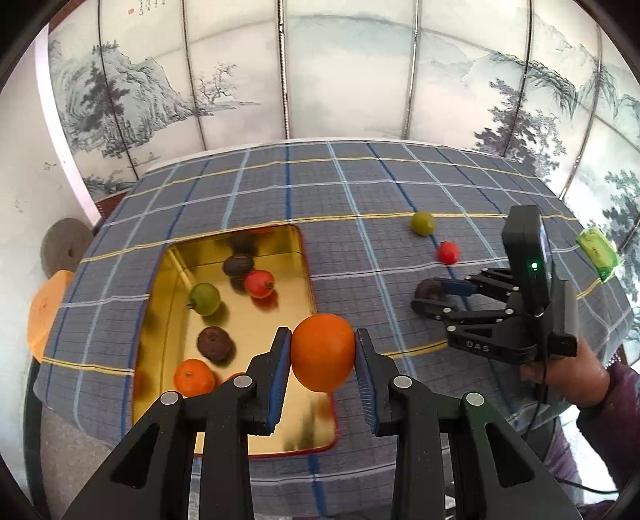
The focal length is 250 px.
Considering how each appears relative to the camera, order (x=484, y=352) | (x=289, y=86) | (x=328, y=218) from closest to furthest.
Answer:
(x=484, y=352)
(x=328, y=218)
(x=289, y=86)

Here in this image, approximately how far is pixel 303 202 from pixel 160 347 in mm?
298

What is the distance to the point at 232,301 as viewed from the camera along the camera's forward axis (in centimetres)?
27.0

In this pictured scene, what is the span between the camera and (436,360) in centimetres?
21.8

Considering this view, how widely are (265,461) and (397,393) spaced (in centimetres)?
17.2

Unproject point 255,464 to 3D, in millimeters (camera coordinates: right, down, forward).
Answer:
(-56, 167, 159)

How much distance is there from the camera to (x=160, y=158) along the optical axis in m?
1.008

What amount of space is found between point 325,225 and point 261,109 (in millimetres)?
781

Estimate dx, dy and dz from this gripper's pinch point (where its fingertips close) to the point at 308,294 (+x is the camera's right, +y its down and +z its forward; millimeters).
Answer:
(-14, -9, 145)

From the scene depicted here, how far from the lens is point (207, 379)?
0.188 m

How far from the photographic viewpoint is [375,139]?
1.966 feet

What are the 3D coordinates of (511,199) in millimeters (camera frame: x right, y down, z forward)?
(447, -171, 434)

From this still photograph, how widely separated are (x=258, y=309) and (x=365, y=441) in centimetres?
17.5

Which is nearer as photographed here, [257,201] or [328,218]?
[328,218]

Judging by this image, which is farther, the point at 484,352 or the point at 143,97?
the point at 143,97

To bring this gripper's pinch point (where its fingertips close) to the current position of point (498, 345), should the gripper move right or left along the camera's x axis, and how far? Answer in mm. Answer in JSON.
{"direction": "right", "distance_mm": 135}

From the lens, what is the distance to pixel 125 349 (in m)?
0.220

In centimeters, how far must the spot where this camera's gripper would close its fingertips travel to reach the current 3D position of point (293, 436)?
12.1

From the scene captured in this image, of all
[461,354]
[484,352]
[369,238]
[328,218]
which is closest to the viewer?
[484,352]

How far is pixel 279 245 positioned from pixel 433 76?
933mm

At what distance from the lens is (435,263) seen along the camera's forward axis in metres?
0.303

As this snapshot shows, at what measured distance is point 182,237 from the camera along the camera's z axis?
343 mm

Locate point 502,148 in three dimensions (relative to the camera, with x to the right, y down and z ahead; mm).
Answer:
(807, -547, 772)

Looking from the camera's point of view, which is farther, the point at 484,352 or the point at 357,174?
the point at 357,174

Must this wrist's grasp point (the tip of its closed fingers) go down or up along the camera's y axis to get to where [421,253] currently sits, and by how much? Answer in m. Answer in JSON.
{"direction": "up", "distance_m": 0.059}

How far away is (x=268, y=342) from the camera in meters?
0.239

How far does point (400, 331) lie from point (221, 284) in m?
0.215
